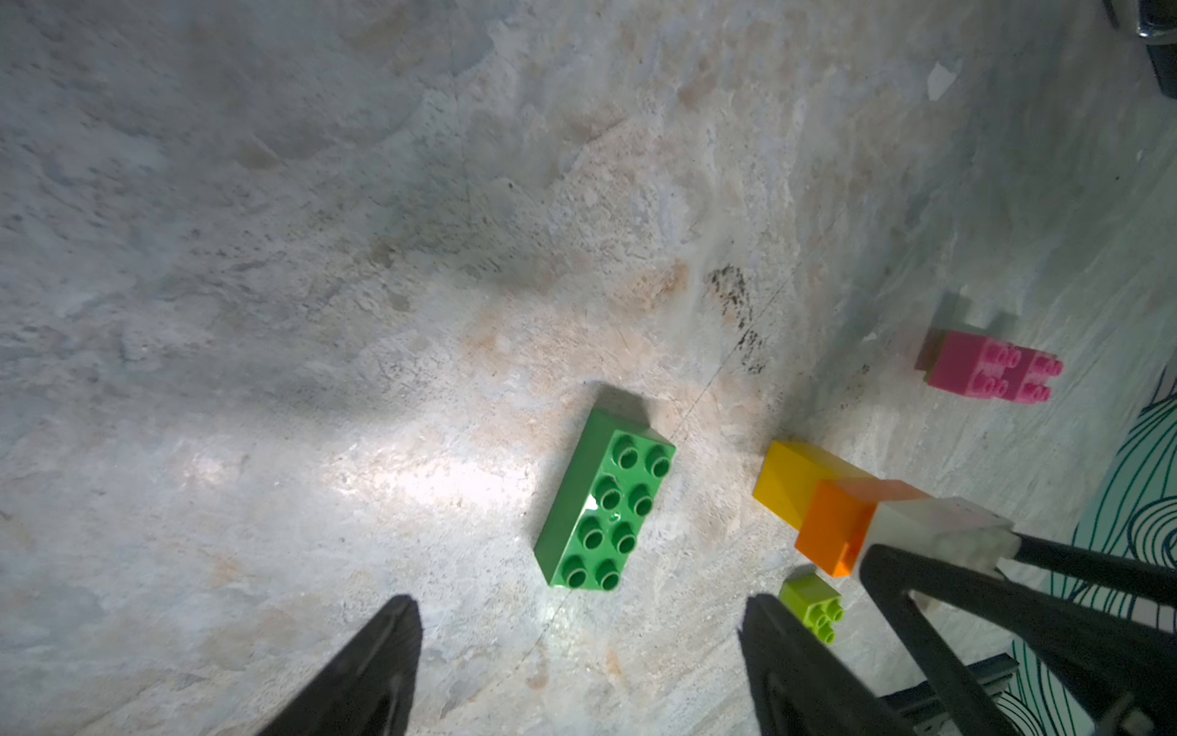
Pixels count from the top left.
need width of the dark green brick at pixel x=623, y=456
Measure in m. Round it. 0.04m
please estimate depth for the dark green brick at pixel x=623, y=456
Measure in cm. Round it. 16cm
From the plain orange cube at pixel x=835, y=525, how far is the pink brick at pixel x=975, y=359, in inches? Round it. 5in
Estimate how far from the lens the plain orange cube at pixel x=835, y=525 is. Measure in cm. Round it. 18cm
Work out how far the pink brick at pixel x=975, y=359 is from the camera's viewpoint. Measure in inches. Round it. 9in
